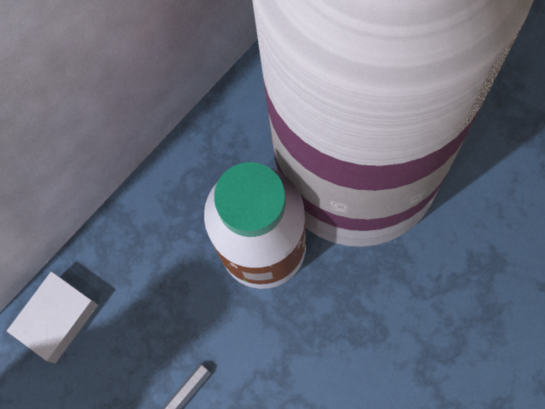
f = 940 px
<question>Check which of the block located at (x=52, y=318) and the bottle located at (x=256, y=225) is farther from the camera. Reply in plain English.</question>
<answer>Looks like the block.</answer>
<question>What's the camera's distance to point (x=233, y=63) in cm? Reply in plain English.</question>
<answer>It's 52.5 centimeters away.</answer>
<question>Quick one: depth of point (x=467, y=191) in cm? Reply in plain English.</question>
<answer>Roughly 50.3 centimeters from the viewpoint.</answer>
